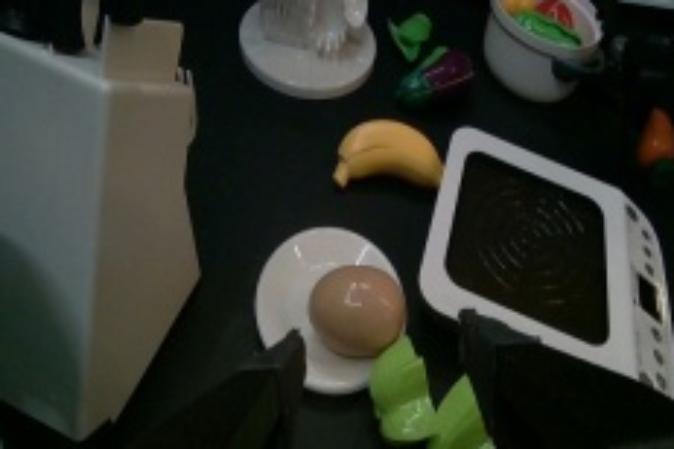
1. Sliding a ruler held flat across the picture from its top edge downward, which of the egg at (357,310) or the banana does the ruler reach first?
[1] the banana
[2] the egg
[1] the banana
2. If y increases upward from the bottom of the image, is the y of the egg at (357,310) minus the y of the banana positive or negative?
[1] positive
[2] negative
[2] negative
